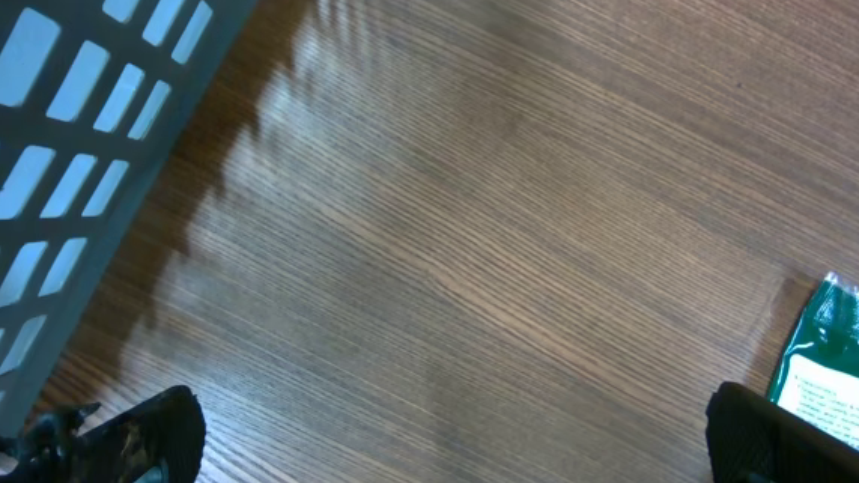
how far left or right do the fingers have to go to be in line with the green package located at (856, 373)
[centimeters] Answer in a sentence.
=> The left/right gap between the gripper fingers and the green package located at (856, 373) measures 20.8 centimeters to the right.
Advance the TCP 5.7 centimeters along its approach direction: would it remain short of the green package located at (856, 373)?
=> Yep.
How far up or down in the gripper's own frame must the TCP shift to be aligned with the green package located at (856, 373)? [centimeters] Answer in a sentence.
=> The TCP, moving up or down in the end effector's frame to center on the green package located at (856, 373), needs to go 10.1 centimeters down.
